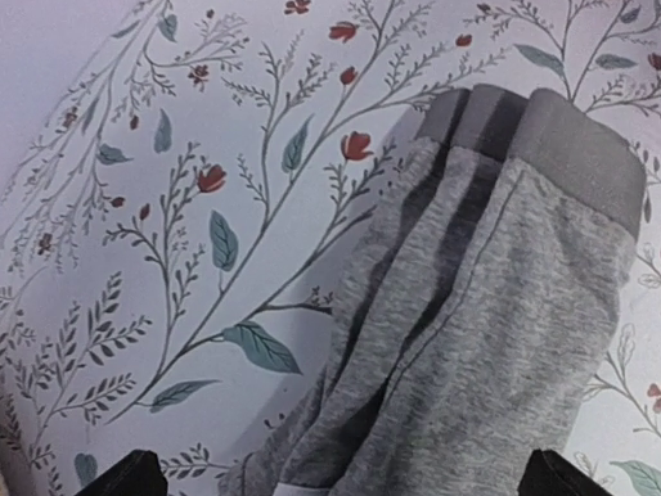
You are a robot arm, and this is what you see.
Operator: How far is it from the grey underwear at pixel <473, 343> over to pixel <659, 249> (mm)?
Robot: 96
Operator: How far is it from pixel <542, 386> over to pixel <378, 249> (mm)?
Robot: 79
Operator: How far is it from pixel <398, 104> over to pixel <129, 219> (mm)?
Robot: 152
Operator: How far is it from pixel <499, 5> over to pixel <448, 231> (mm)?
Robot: 144
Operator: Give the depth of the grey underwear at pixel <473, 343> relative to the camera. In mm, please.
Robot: 135
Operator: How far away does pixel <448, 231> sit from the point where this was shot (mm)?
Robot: 147
